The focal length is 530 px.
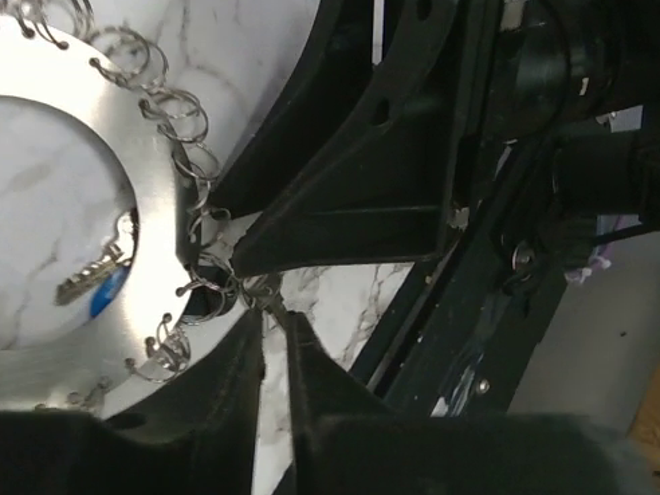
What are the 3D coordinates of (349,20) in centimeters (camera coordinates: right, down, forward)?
(0.7, -8.6, 20.1)

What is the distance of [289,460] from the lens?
0.141 feet

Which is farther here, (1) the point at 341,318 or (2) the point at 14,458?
(1) the point at 341,318

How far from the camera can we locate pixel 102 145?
19.8 centimetres

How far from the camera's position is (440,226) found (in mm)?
199

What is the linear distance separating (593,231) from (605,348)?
134 mm

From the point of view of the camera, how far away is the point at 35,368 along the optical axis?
0.184 metres

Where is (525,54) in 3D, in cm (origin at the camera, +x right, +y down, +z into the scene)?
(6.8, -6.8, 19.0)

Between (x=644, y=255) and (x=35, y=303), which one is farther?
(x=644, y=255)

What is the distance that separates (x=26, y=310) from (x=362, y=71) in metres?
0.158

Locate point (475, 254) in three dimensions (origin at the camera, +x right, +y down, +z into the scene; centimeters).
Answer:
(10.1, 0.5, 37.3)

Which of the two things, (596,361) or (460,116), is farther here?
(596,361)

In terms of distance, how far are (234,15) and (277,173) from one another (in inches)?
3.00

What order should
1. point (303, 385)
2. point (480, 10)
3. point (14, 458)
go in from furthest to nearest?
point (480, 10), point (303, 385), point (14, 458)

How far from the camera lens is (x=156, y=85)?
0.695 ft

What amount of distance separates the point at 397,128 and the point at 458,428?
154mm

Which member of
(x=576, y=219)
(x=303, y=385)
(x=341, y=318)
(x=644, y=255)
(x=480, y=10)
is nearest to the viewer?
(x=303, y=385)

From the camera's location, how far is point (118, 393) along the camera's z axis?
0.205 metres

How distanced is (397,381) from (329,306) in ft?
0.258

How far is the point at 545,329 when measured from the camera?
0.439m

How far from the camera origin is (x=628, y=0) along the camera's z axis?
19.9 cm

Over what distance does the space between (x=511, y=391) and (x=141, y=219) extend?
12.42 inches

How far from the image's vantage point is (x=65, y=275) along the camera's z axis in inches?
7.47
